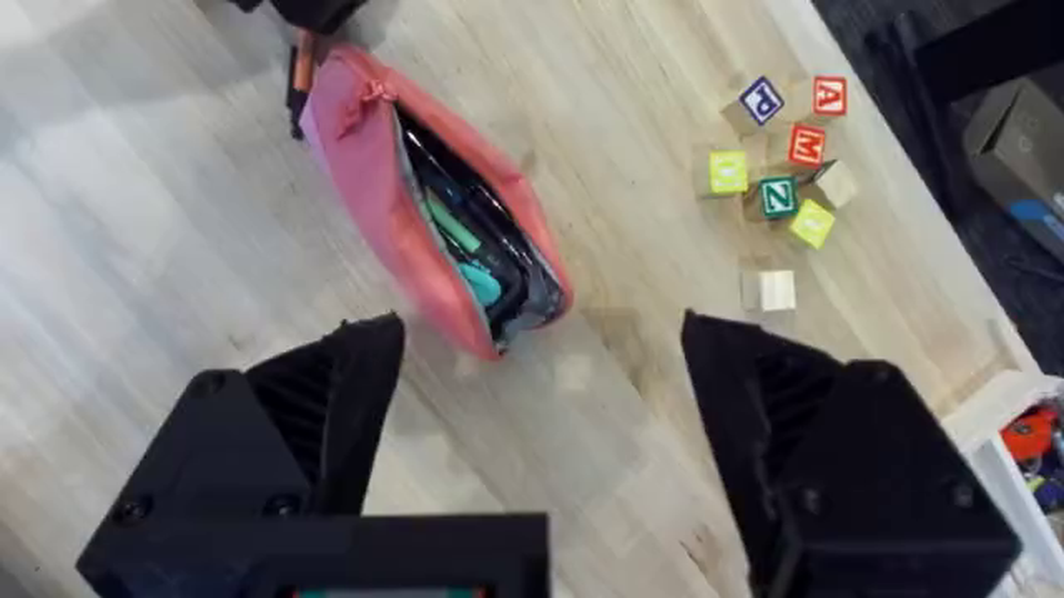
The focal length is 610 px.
open gripper how much for the bag at column 441, row 201?
A) 9.8 cm B) 20.5 cm
=> A)
The bag at column 441, row 201 from the pink fabric at column 349, row 117, distance?
A) 13.0 cm B) 8.5 cm
=> B)
Figure out the length of the bag at column 441, row 201.
A) 5.0 cm B) 10.4 cm C) 21.6 cm
=> C)
the pink fabric at column 349, row 117 vs the bag at column 441, row 201, which is further away
A) the bag B) the pink fabric
=> A)
